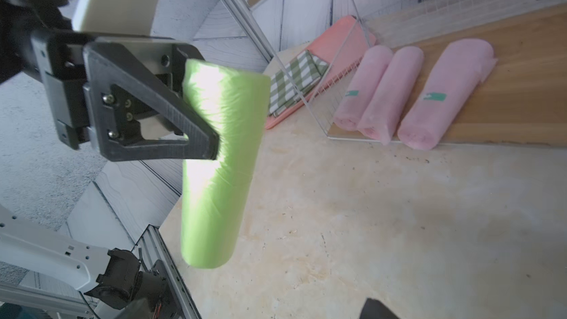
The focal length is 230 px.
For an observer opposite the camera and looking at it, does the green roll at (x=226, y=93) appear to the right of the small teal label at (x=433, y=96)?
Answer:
yes
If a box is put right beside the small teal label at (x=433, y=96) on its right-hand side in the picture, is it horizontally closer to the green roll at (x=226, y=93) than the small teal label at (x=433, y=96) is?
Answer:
no
